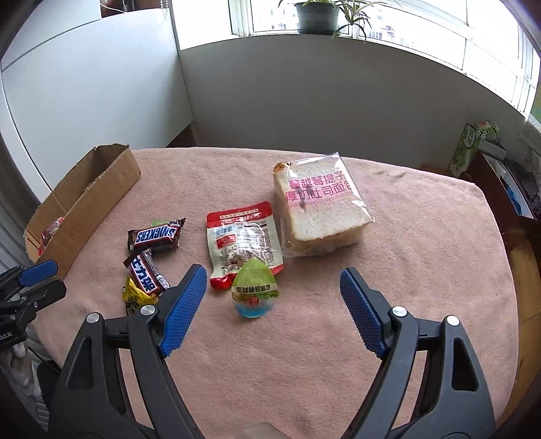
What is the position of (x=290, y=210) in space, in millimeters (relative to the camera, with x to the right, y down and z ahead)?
(19, -3, 207)

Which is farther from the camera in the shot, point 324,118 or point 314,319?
point 324,118

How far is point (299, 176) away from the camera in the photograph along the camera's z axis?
22.9cm

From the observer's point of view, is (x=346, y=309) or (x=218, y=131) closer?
(x=346, y=309)

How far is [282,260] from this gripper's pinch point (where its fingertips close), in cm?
6.3

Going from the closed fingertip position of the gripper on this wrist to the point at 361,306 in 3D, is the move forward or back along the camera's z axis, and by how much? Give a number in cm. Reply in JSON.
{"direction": "back", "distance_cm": 4.9}

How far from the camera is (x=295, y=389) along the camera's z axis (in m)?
0.122

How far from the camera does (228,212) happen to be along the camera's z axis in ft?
0.809

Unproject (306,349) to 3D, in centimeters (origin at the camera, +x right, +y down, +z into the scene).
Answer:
(2.9, 11.4, 14.5)

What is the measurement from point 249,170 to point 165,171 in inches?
5.96

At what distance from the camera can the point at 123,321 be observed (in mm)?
63

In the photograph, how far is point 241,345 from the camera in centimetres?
15.0

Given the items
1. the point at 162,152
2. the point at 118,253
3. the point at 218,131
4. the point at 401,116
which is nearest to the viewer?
the point at 118,253

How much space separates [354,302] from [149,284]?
179 millimetres

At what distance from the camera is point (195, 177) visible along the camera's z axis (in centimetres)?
30.4

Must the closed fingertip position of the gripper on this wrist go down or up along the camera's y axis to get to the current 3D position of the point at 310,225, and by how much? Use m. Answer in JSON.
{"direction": "up", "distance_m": 0.025}

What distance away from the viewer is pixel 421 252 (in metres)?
0.192

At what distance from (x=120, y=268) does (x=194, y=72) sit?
0.741 meters

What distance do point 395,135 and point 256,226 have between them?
27.91 inches

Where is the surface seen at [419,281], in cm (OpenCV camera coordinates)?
(15.6, 7.2, 17.1)

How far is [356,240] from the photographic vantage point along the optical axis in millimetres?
203

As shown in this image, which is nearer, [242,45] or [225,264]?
[225,264]

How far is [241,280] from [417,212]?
236mm

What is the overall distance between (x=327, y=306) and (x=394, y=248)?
0.339 ft

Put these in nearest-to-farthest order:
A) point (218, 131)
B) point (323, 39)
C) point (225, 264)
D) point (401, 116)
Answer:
1. point (225, 264)
2. point (323, 39)
3. point (401, 116)
4. point (218, 131)

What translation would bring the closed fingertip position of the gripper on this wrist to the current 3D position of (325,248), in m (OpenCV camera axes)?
(0.050, -0.003, 0.064)

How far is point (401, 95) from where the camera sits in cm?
52.4
